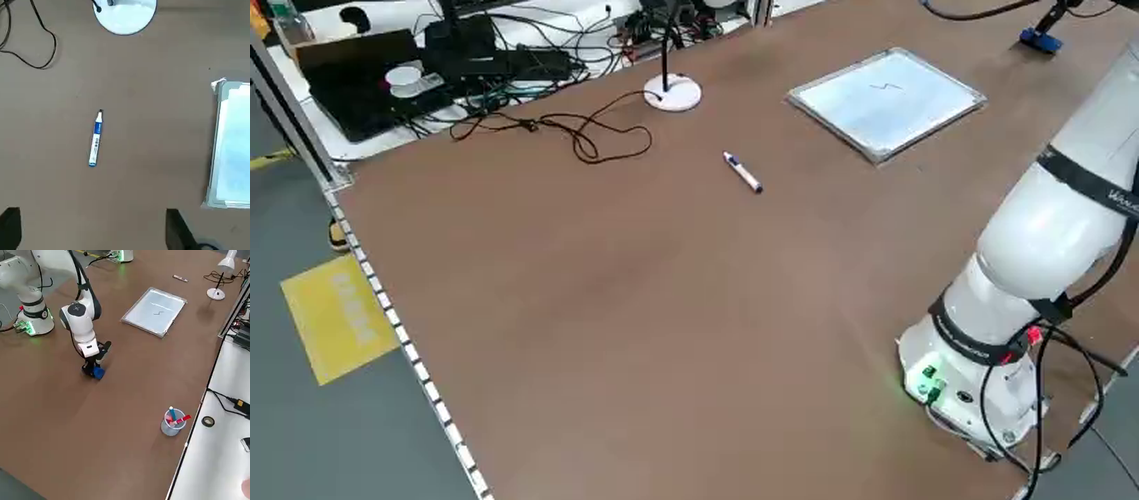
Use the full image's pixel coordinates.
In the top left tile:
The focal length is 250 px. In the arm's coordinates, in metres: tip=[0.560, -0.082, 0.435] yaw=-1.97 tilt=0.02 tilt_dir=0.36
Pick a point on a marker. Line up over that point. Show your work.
Marker: pixel (96, 139)
Where the gripper would land: (110, 133)
Gap right in the picture ≈ -0.034 m
Gap up in the picture ≈ -0.012 m
Picture right, in the arm's axes = (cos(yaw), sin(yaw)) = (cos(-1.97), sin(-1.97)) = (-0.389, -0.921)
Picture up, in the arm's axes = (-sin(yaw), cos(yaw)) = (0.921, -0.389)
Move = gap right × picture right + gap up × picture up = -0.034 × (-0.389, -0.921) + (-0.012) × (0.921, -0.389) = (0.002, 0.036) m
New position = tip + move = (0.560, -0.082) + (0.002, 0.036) = (0.562, -0.046) m
Length of the move = √(0.002² + 0.036²) = 0.036 m
Lined up already (within 0.02 m)? 0.036 ≥ 0.02, so no
